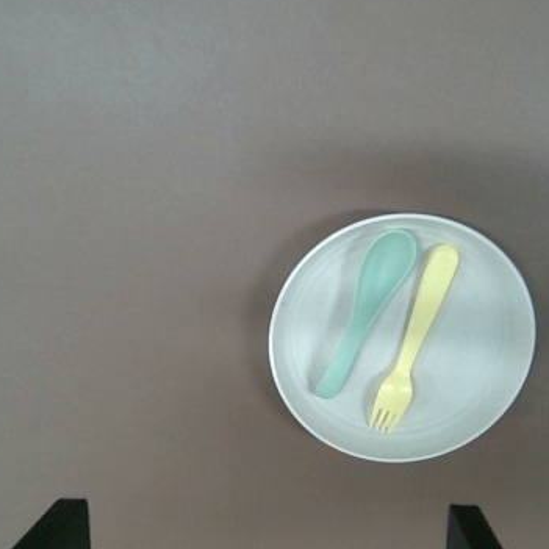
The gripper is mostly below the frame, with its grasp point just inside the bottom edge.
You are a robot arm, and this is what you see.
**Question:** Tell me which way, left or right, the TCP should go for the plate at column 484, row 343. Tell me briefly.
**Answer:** Easy: right.

